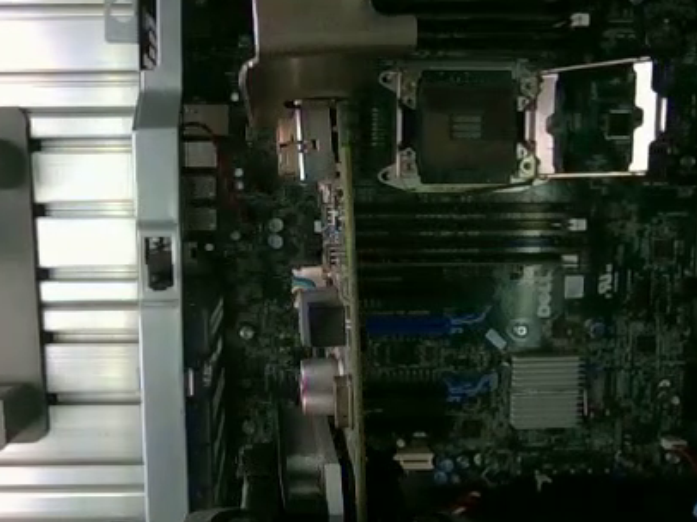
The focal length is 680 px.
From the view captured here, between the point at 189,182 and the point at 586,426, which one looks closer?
the point at 189,182

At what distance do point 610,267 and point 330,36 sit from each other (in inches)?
13.67

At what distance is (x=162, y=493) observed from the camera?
0.251m

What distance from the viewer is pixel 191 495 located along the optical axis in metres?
0.260

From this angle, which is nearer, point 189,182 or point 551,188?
point 189,182

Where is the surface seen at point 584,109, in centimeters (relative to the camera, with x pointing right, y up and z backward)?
(13.7, 8.9, -41.0)

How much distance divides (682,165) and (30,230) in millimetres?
392

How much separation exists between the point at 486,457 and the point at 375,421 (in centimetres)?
7.3

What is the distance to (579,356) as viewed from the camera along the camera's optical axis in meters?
0.418

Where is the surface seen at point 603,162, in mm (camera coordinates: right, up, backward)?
(149, 58, -414)

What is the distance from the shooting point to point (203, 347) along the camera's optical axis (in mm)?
291

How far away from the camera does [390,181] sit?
1.310 ft

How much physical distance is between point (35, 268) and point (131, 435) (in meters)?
0.120

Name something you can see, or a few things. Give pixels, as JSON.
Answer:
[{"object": "gpu", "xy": [340, 370]}]

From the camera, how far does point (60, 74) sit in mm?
392

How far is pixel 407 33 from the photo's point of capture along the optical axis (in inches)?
4.49

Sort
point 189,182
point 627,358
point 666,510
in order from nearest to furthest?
point 189,182, point 666,510, point 627,358

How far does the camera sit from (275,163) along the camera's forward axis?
391mm
